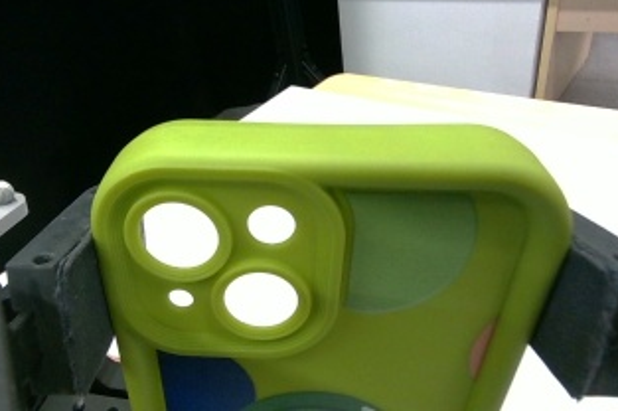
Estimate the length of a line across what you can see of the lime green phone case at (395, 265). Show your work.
Real size: about 7.9 cm
Opposite edges: (101, 265), (557, 265)
Size in pixels = 557 - 101 = 456 px
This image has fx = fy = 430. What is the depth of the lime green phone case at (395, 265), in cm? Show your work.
Distance = focal length * real size / size in pixels = 430 * 7.9 / 456 = 7.4 cm
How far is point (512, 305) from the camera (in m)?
0.08
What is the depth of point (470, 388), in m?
0.09
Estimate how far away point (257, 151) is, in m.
0.07
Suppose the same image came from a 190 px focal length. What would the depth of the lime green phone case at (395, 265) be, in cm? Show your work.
Distance = focal length * real size / size in pixels = 190 * 7.9 / 456 = 3.3 cm
